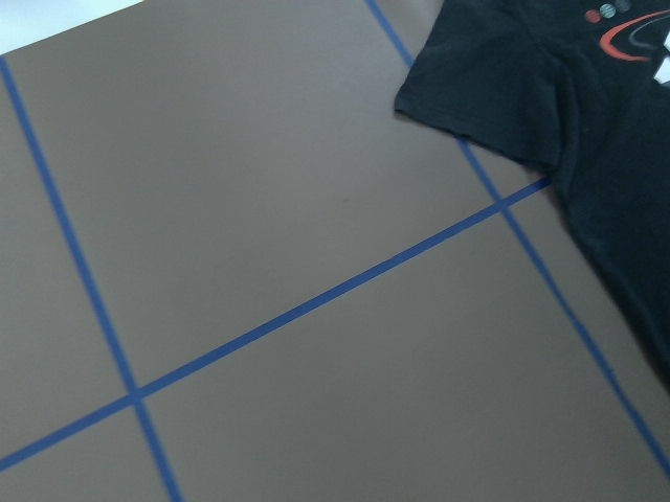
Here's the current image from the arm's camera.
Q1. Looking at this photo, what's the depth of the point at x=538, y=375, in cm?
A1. 46

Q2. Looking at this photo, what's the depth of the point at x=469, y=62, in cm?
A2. 55

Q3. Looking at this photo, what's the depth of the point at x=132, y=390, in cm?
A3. 42

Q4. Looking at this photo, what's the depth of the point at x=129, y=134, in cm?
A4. 49

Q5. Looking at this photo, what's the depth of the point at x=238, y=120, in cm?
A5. 50

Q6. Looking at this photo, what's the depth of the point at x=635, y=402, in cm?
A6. 47

